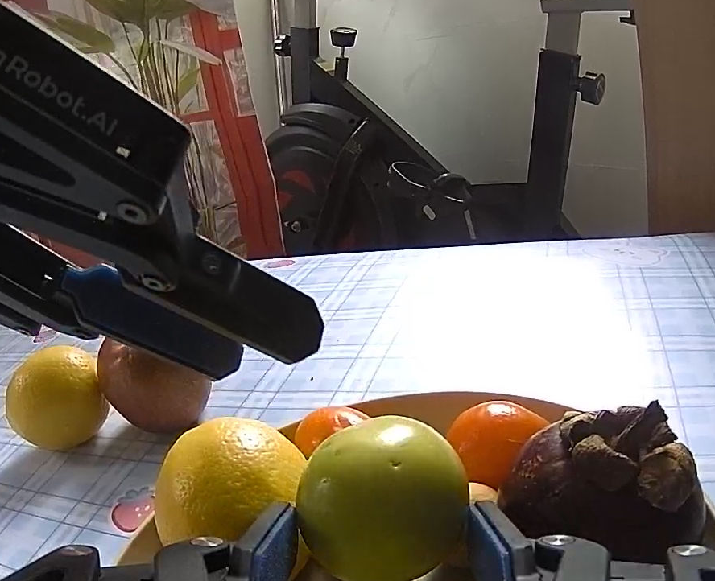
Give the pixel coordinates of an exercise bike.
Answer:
(422, 140)

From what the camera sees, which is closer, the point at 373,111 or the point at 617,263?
the point at 617,263

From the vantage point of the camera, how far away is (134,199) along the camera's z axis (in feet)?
0.310

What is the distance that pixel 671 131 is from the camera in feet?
1.633

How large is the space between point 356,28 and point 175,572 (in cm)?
152.4

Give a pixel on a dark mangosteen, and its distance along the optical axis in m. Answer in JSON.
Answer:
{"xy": [600, 487], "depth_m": 0.131}

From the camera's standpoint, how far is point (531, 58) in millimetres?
1171

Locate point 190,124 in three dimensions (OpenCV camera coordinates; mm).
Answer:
(-323, -330, 1115)

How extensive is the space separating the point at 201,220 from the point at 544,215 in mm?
647

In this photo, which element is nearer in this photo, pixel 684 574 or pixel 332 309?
pixel 684 574

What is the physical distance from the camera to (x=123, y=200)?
95 millimetres

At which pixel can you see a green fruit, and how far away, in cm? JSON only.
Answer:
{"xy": [383, 503], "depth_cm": 11.9}

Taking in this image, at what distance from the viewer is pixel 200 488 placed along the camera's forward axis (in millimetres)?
172

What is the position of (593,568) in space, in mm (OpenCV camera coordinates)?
(36, 41, 79)

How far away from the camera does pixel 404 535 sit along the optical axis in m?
0.119

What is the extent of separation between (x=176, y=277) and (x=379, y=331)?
24.8cm

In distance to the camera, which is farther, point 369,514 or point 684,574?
point 369,514

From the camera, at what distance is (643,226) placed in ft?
3.676

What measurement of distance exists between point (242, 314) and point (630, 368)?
21.1cm

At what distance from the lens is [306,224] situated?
53.77 inches

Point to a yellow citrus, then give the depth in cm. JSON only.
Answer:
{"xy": [230, 478], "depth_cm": 17.2}
